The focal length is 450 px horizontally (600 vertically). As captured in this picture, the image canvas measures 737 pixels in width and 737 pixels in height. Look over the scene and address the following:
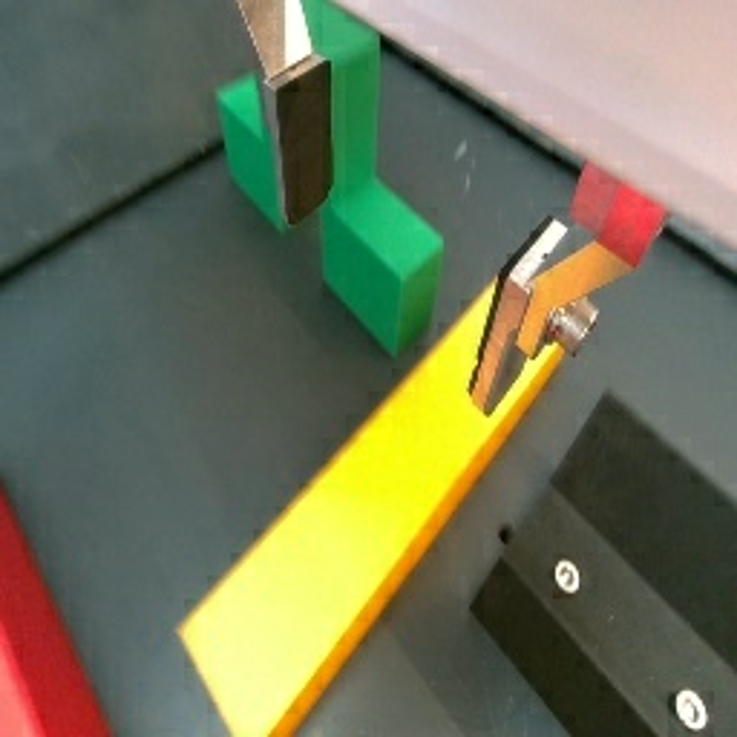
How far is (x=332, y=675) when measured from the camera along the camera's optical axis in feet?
0.541

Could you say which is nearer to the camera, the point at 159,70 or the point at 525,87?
the point at 525,87

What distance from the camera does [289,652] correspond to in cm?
14.2

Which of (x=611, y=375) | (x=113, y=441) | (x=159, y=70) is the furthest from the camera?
(x=159, y=70)

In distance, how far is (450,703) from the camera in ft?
0.556

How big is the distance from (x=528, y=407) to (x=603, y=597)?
73 mm

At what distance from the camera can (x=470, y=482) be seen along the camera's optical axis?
0.654 feet

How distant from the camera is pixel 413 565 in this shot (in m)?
0.188

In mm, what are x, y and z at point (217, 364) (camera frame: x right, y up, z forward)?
(-75, 3, 239)

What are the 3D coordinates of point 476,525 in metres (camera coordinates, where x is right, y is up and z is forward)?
(0.052, -0.052, 0.202)

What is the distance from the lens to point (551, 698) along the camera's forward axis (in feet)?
0.536

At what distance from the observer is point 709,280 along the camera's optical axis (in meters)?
0.276

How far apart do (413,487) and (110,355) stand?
172 mm

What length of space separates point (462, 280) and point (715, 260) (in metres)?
0.159

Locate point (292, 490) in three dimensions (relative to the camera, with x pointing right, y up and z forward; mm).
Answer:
(-31, -41, 207)

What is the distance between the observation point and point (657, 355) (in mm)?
249

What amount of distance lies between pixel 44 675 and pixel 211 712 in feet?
0.186

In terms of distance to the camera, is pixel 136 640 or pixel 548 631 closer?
pixel 548 631

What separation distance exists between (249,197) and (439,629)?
230 mm

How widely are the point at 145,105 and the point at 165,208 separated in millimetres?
51

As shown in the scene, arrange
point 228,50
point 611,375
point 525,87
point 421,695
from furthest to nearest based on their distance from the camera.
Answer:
point 228,50, point 611,375, point 421,695, point 525,87

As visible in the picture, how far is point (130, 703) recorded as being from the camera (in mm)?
167

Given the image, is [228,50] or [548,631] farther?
[228,50]
